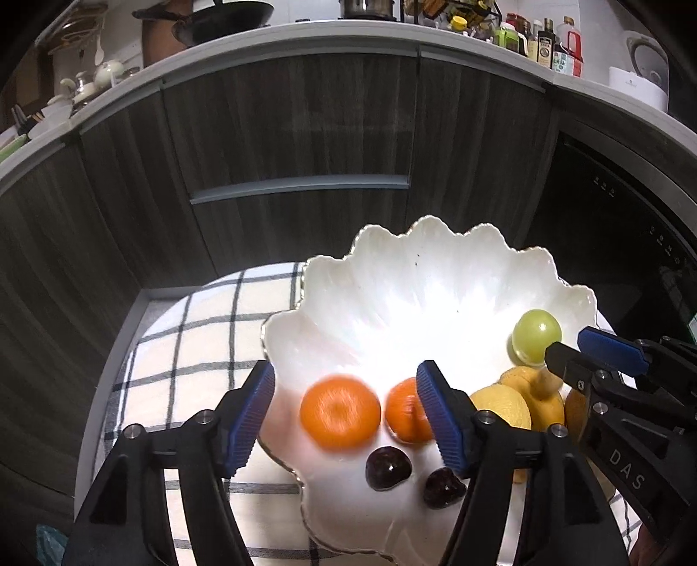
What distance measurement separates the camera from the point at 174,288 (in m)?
0.85

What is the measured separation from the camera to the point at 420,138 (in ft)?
1.75

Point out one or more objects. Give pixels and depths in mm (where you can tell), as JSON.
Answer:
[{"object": "white scalloped bowl", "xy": [436, 279], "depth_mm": 249}, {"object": "checked cloth", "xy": [196, 348], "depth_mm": 226}, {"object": "green fruit", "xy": [536, 333], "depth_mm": 174}, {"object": "dark oven", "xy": [632, 218]}]

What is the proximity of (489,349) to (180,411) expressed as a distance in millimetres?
279

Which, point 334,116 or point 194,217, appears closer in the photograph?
point 334,116

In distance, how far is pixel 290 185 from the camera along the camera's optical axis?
61.4 centimetres

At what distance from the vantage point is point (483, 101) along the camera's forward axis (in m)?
0.44

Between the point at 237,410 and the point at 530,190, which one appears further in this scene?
the point at 530,190

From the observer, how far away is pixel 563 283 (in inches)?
7.55

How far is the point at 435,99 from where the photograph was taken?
45.5 cm

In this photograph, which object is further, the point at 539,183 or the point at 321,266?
the point at 539,183

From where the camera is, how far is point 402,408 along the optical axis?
0.485ft

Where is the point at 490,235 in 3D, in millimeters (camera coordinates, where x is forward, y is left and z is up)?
(230, -141, 59)

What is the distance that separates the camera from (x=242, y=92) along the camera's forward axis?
43.0 centimetres

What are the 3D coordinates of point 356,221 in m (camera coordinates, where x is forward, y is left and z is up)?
(0.700, -0.028, 0.197)

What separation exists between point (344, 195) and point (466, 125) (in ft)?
1.18

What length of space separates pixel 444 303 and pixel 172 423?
27.1 centimetres

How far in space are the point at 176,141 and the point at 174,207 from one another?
0.20m
